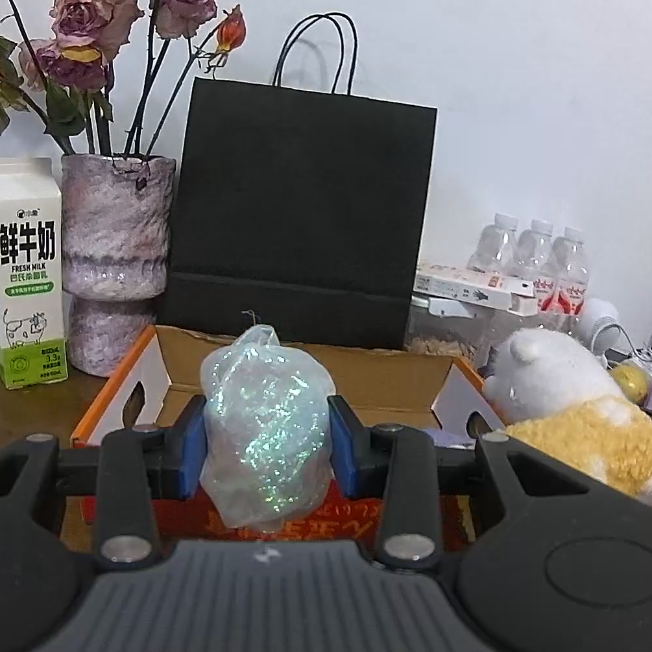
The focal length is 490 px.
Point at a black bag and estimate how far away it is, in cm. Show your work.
Location: (301, 202)
Edge pixels: (181, 162), (426, 194)
Span in pixels = √((426 − 181)² + (194 − 162)²) = 247 px
Real span ≈ 25.0 cm
Depth = focal length × real span ÷ span in pixels = 490 × 25.0 ÷ 247 = 49.6 cm
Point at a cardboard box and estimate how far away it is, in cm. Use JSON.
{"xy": [427, 393], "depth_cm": 50.7}
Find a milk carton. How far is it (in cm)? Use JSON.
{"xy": [20, 200], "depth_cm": 41.5}
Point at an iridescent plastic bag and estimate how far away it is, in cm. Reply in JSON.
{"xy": [265, 472], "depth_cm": 12.5}
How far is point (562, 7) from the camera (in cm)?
52.4
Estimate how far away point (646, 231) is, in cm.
61.6
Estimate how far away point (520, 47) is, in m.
0.543
